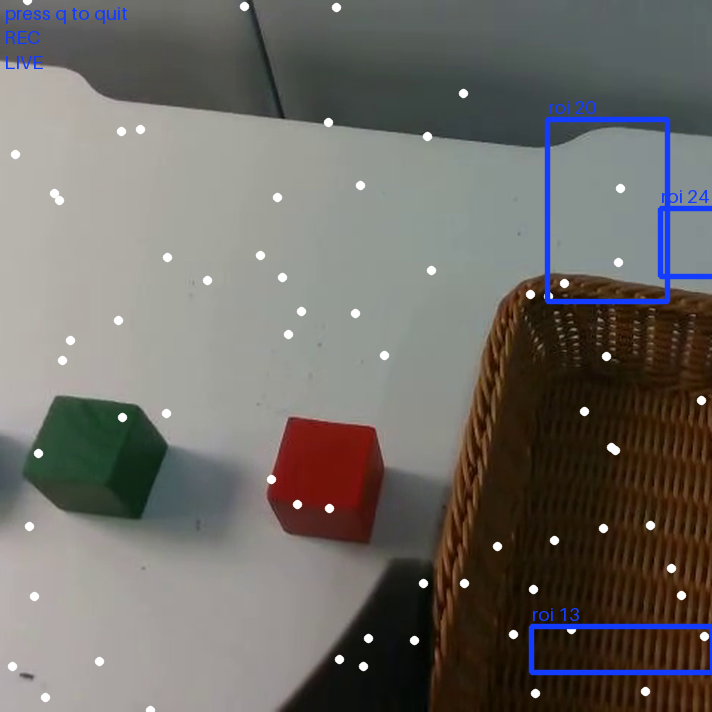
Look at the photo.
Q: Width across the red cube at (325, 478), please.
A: 62 mm
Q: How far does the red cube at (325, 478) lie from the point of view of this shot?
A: 476 mm
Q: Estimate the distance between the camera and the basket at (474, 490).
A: 457 mm
